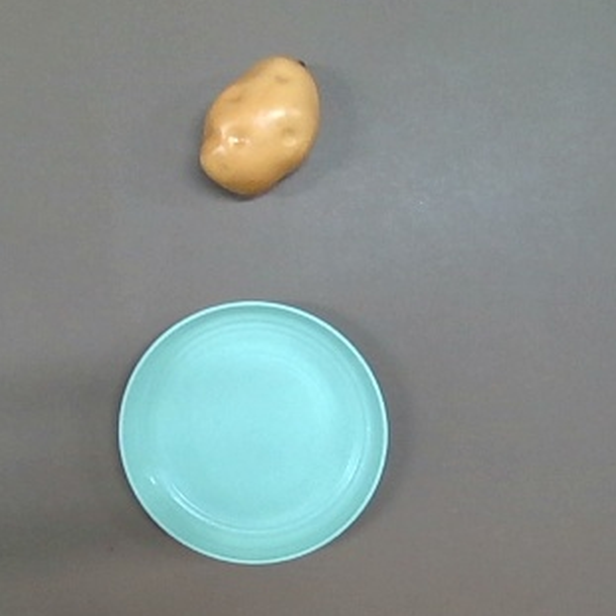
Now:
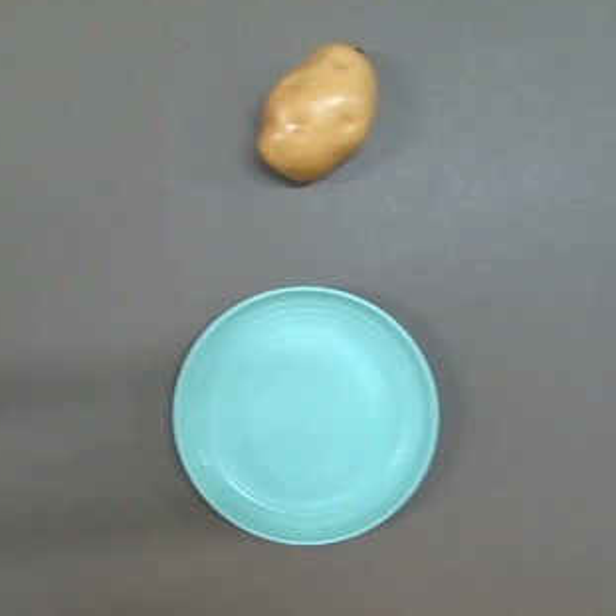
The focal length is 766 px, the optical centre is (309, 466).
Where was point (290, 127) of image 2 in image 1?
[232, 140]
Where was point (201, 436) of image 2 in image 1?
[147, 454]
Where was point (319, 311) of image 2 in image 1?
[266, 326]
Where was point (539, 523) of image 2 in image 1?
[492, 536]
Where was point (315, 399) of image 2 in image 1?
[264, 414]
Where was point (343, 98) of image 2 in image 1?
[285, 111]
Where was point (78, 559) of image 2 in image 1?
[23, 582]
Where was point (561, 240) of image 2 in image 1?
[507, 253]
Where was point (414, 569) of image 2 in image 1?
[368, 585]
